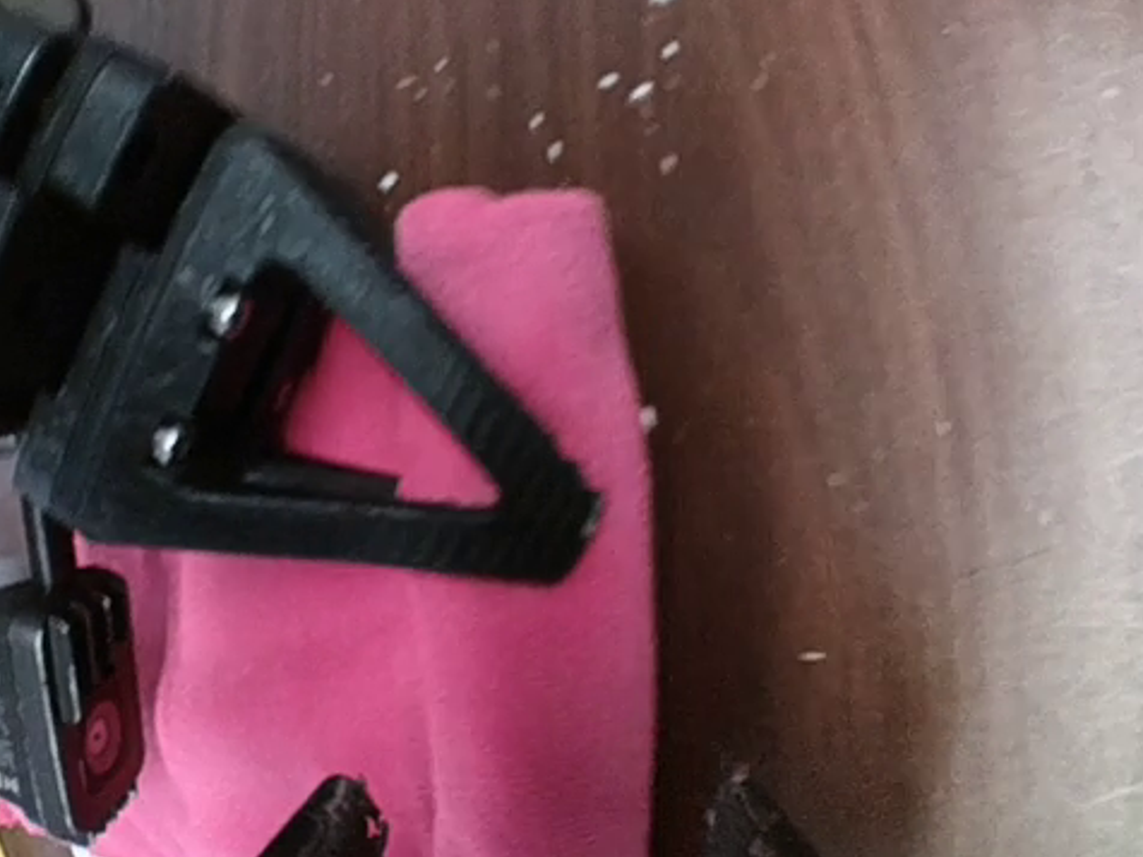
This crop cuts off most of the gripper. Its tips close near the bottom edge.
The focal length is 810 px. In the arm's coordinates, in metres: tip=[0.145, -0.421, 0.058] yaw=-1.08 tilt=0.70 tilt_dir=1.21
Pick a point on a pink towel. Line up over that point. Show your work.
Pink towel: pixel (491, 706)
Spot straight below the gripper: (643, 740)
Gap right in the image: about -0.022 m
Gap up in the image: about 0.006 m
Image right, in the arm's axes = (cos(yaw), sin(yaw)) = (cos(-1.08), sin(-1.08)) = (0.471, -0.882)
Image up, in the arm's axes = (-sin(yaw), cos(yaw)) = (0.882, 0.471)
Move = gap right * image right + gap up * image up = -0.022 * (0.471, -0.882) + 0.006 * (0.882, 0.471) = (-0.005, 0.022) m
Goal = tip + move = (0.145, -0.421) + (-0.005, 0.022) = (0.140, -0.399) m
Distance to move = sqrt((-0.005)^2 + 0.022^2) = 0.023 m
Already lined up (within 0.02 m)? 0.023 >= 0.02, so no
